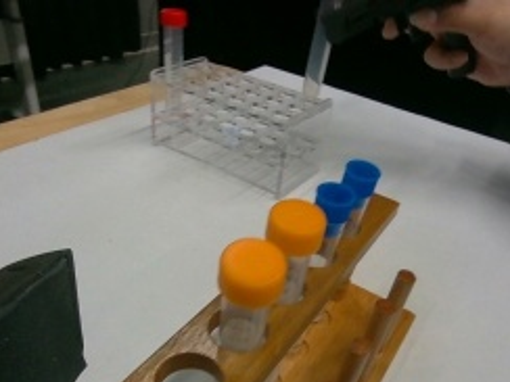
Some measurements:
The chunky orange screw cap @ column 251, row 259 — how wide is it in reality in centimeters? 2.0
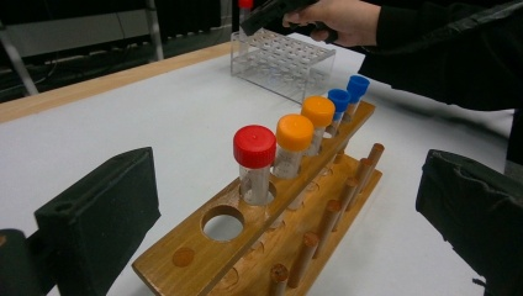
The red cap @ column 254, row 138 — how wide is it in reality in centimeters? 1.9
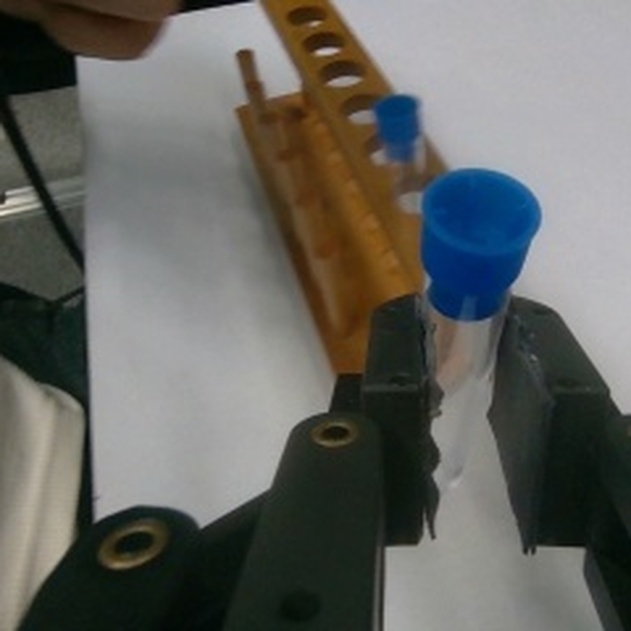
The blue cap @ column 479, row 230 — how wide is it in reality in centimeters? 1.2
